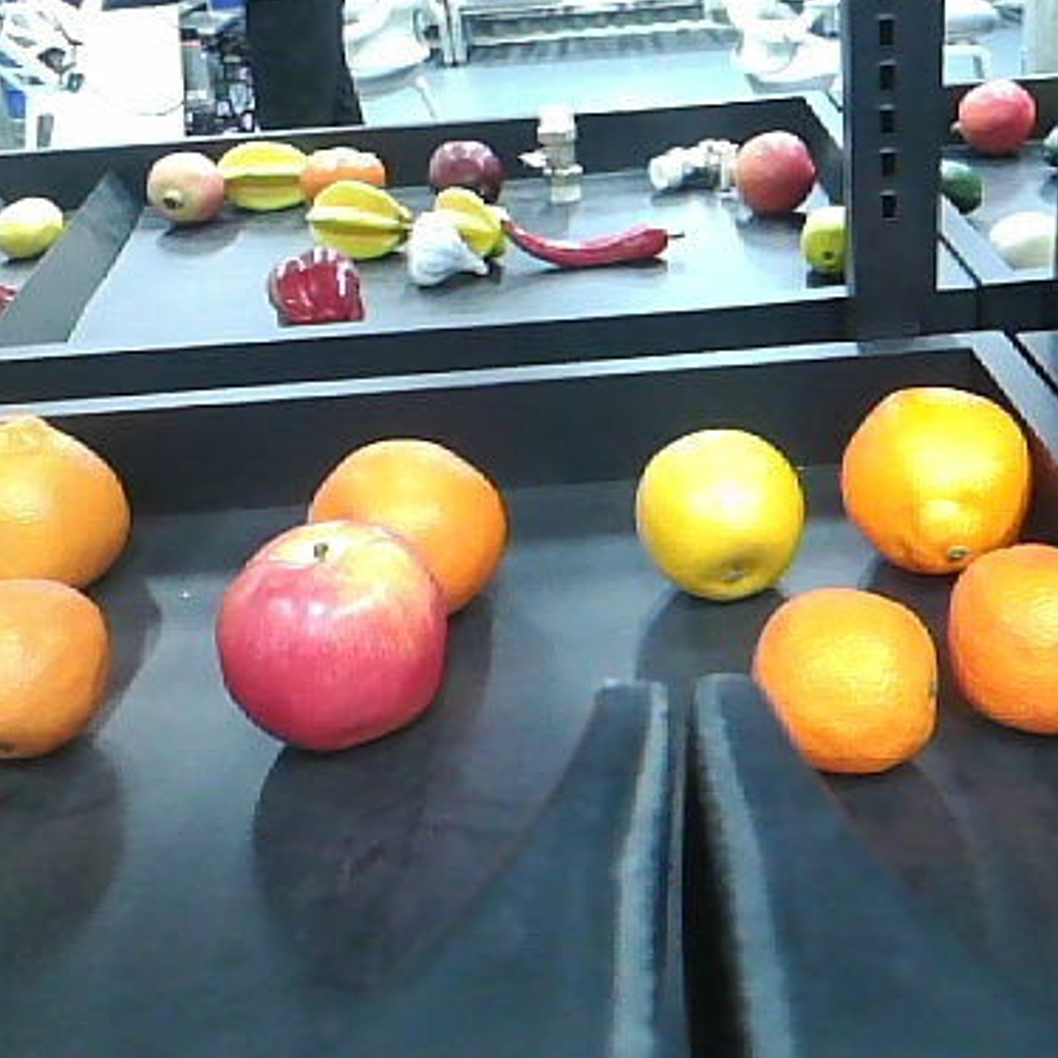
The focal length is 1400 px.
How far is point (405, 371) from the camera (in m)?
0.92
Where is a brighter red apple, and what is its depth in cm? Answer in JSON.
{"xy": [332, 620], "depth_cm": 56.8}
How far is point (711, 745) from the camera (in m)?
0.10
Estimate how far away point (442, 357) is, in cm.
92.2
